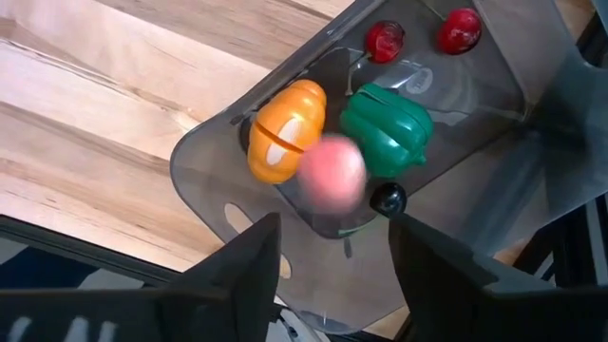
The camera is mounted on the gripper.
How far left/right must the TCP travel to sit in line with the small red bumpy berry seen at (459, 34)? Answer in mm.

right 75 millimeters

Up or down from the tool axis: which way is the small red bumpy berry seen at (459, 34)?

up

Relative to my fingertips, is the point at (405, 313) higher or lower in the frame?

lower

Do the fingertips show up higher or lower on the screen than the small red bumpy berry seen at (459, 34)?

lower

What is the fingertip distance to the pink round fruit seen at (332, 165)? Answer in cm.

6.8 centimeters

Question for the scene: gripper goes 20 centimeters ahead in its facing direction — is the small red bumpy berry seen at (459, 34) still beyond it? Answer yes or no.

no

